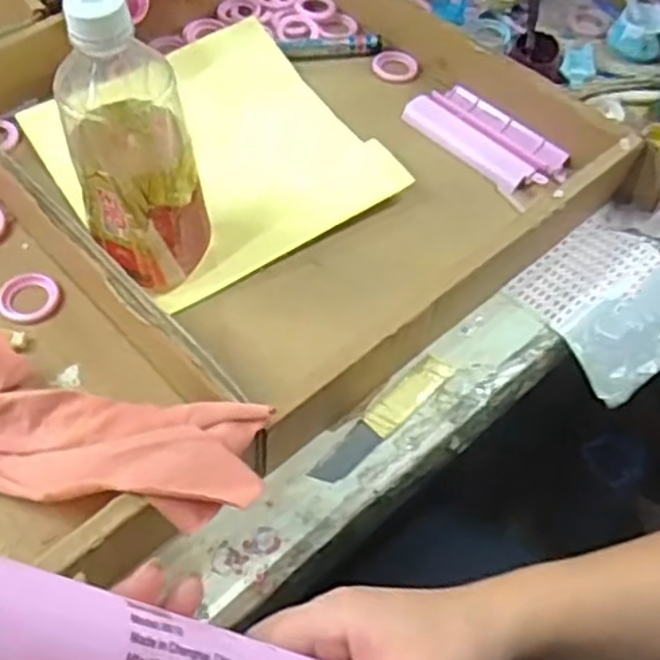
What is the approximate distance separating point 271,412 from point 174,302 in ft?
0.477

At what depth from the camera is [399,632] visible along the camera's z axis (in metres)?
0.324

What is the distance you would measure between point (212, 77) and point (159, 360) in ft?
0.837

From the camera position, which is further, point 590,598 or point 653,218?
point 653,218

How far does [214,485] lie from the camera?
1.212 feet

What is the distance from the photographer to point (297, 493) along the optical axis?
44.0 cm

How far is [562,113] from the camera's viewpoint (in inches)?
22.89

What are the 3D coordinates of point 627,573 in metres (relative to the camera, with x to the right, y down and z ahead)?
(0.141, 0.115, 0.376)

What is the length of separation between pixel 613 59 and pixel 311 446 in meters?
0.456

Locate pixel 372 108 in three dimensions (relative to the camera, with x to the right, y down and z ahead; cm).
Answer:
(3.4, -17.6, 62.7)

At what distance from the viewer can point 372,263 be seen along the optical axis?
20.78 inches

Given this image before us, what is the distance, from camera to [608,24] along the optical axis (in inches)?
27.95

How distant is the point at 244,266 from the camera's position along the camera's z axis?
52.1 centimetres

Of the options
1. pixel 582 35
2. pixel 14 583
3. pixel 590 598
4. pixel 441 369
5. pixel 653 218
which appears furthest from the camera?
pixel 582 35

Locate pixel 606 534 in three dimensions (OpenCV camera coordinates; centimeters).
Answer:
(35.0, 25.8, 100.1)

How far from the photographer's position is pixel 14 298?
1.634 ft

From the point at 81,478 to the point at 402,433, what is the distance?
0.184 meters

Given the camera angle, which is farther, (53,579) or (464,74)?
(464,74)

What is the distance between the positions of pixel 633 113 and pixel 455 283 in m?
0.294

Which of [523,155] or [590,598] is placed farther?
[523,155]

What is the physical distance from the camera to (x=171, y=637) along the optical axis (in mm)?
266

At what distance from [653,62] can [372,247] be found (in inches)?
13.41

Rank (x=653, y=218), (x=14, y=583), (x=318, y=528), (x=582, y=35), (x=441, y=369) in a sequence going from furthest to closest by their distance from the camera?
(x=582, y=35) → (x=653, y=218) → (x=441, y=369) → (x=318, y=528) → (x=14, y=583)
